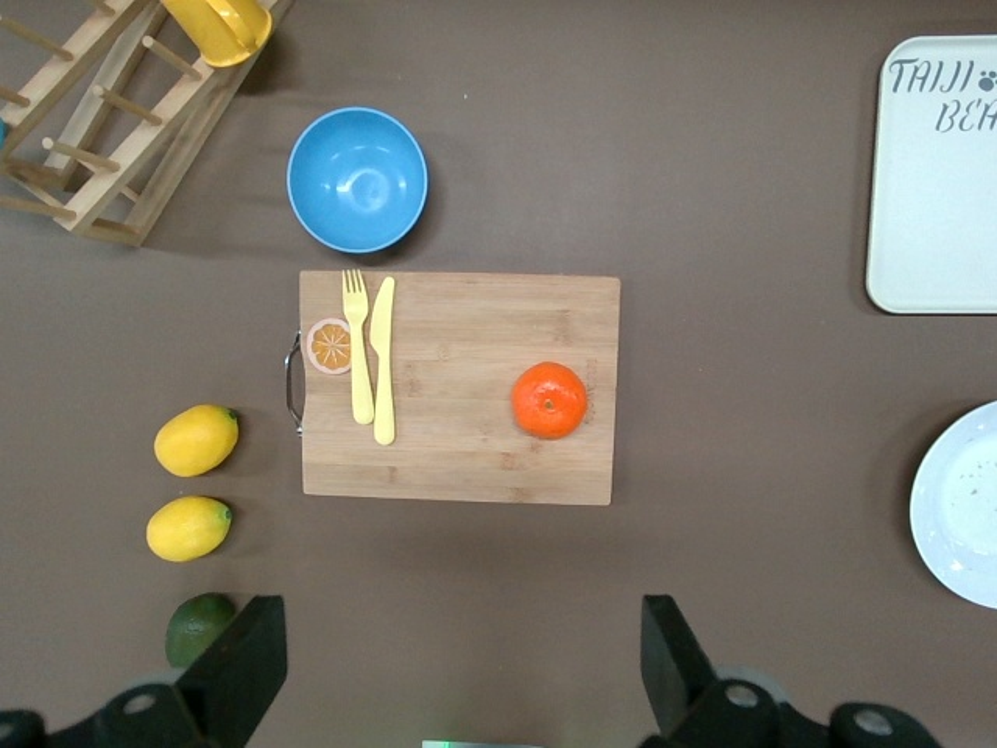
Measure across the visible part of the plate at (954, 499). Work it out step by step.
Physical span ≈ 17.9 cm
Edges: (953, 423), (953, 591)
Apparent span = 591 − 423 = 168 px
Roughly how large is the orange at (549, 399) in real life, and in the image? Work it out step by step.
Physical span ≈ 7.1 cm
Edges: (522, 427), (575, 374)
Apparent span = √((575 − 522)² + (427 − 374)²) = 75 px
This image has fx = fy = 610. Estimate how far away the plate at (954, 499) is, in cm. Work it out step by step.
Distance = focal length × physical span ÷ apparent span = 610 × 17.9 ÷ 168 = 65.0 cm
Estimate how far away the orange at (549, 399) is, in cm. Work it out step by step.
Distance = focal length × physical span ÷ apparent span = 610 × 7.1 ÷ 75 = 57.7 cm
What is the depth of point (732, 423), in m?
0.631
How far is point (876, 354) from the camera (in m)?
0.619
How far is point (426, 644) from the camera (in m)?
0.669
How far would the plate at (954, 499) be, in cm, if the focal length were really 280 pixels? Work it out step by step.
Distance = focal length × physical span ÷ apparent span = 280 × 17.9 ÷ 168 = 29.8 cm
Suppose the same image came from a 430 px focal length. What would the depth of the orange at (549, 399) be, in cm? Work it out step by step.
Distance = focal length × physical span ÷ apparent span = 430 × 7.1 ÷ 75 = 40.7 cm
